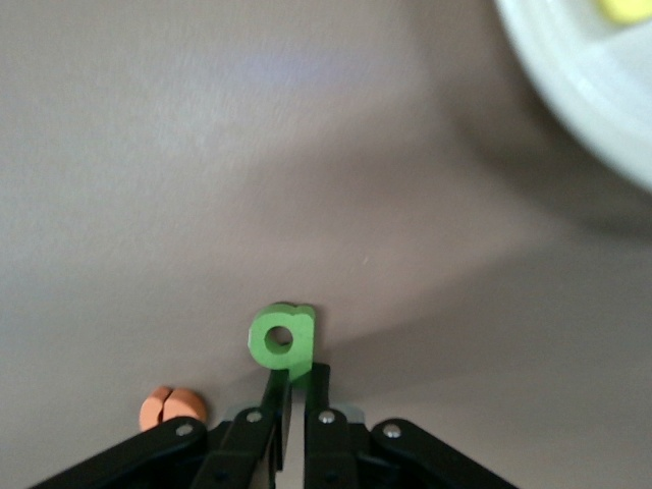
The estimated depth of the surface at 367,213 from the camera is 6 inches.
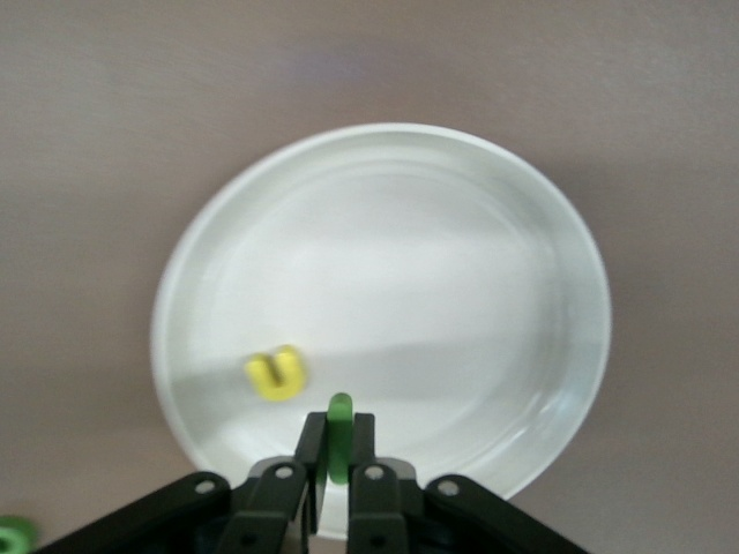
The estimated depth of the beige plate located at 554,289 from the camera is 8 inches.
